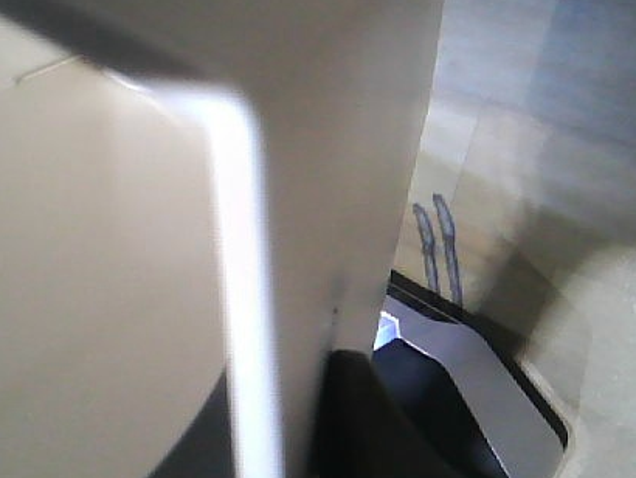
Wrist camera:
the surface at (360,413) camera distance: 9.6 cm
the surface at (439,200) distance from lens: 90.5 cm
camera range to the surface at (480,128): 81.8 cm
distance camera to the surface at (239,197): 7.8 cm
